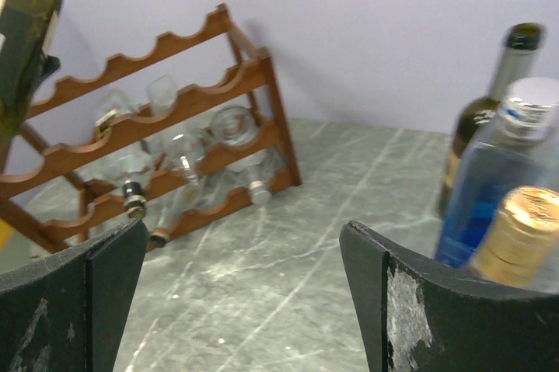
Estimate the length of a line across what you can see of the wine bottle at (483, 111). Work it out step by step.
Real size: about 20.7 cm
Opposite edges: (443, 180), (536, 23)
Size in pixels = sqrt((536 - 443)^2 + (180 - 23)^2) = 182 px
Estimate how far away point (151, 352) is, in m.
0.498
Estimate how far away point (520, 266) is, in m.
0.184
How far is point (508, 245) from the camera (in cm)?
17.8
